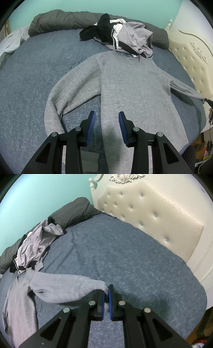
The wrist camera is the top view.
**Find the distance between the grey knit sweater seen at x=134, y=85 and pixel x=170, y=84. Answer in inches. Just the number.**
12.0

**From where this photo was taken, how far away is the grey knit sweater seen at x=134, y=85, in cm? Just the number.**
33.4

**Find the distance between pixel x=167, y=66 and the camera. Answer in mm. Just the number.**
605

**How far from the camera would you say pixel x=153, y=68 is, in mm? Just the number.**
444

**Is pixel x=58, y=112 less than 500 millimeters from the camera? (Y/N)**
Y.

